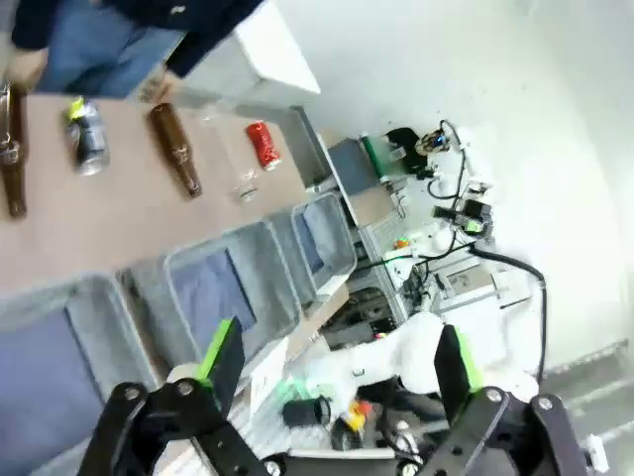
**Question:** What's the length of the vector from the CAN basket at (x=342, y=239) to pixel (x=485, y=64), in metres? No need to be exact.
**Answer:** The Euclidean distance from the CAN basket at (x=342, y=239) to pixel (x=485, y=64) measures 2.6 m.

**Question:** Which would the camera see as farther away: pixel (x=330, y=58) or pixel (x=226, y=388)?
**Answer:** Between pixel (x=330, y=58) and pixel (x=226, y=388), the more distant from the lens is pixel (x=330, y=58).

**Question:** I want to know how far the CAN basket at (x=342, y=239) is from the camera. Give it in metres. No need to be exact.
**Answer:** The distance between the lens and the CAN basket at (x=342, y=239) is 1.0 m.

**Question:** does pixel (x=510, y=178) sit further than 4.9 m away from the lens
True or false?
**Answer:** False

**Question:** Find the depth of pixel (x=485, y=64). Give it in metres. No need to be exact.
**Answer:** The estimated depth of pixel (x=485, y=64) from the camera is 2.6 m.

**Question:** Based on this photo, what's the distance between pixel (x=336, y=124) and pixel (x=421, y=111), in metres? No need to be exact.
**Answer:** From pixel (x=336, y=124) to pixel (x=421, y=111) it is 0.8 m.

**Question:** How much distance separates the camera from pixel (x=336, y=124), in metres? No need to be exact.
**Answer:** Measured from the camera, pixel (x=336, y=124) is 3.3 m away.

